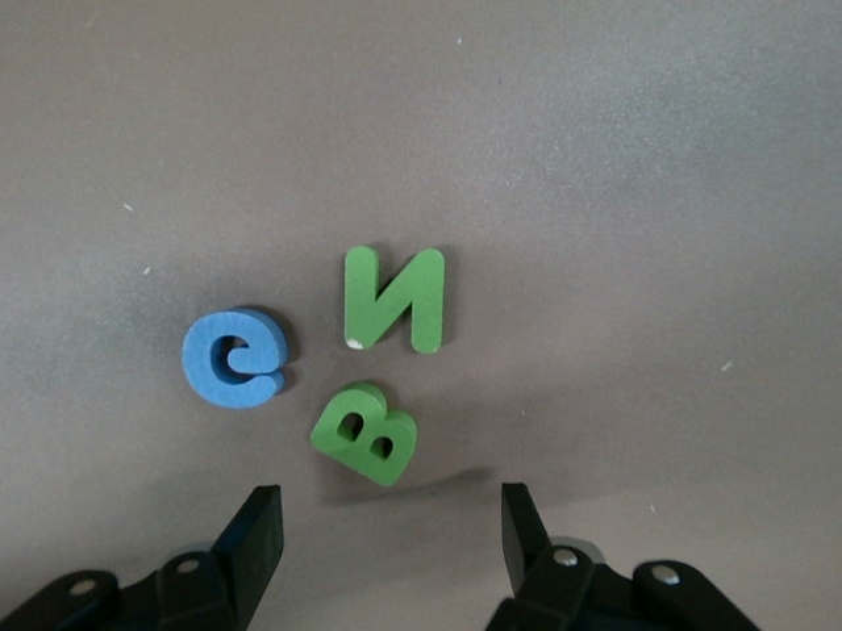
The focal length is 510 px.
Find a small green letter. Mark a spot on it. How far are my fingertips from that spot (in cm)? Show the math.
Where the fingertips would meet: at (390, 502), depth ≈ 16.4 cm
Small green letter: at (416, 288), depth ≈ 15.1 cm
Forward = object depth - fingertip depth = 15.1 - 16.4 = -1.3 cm
Right of the fingertips ≈ 0.8 cm
Down from the fingertips ≈ -6.8 cm
Total distance = √(forward² + right² + down²) = √((-1.3)² + 0.8² + (-6.8)²) = 7.0 cm
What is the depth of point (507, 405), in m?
0.163
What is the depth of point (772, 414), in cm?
15.9
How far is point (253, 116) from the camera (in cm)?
15.3
